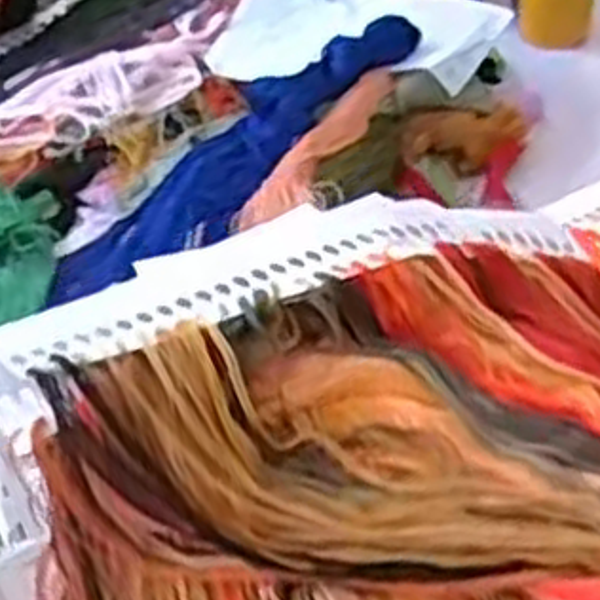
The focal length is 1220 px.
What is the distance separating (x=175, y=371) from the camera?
0.554 metres

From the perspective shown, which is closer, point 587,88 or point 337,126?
point 337,126

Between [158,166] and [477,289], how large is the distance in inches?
24.59

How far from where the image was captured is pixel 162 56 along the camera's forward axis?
130.8cm

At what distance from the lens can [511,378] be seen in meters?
0.618

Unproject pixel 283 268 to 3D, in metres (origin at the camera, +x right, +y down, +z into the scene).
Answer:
(-0.008, -0.016, 0.624)

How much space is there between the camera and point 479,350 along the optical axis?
0.628 meters

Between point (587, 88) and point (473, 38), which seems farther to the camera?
point (587, 88)

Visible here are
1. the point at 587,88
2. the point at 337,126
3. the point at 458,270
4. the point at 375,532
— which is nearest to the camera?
the point at 375,532

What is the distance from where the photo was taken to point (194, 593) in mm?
581

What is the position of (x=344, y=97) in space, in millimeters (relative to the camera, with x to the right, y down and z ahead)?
(43, -196, 1177)

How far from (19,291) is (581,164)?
73.2cm

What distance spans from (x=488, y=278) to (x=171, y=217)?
52.5 centimetres

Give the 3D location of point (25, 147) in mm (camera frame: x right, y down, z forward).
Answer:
(-279, -155, 1222)

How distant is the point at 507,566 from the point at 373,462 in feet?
0.254

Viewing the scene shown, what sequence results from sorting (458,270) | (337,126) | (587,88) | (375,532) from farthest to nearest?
(587,88), (337,126), (458,270), (375,532)

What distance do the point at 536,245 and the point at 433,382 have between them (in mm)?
158

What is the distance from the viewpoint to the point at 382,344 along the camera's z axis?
2.020 ft

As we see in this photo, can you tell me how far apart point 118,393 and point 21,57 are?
929mm

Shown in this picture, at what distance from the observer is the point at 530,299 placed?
26.06 inches

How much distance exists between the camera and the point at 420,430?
23.42 inches

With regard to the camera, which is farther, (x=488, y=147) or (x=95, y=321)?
(x=488, y=147)

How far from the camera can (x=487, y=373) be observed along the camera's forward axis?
619 mm
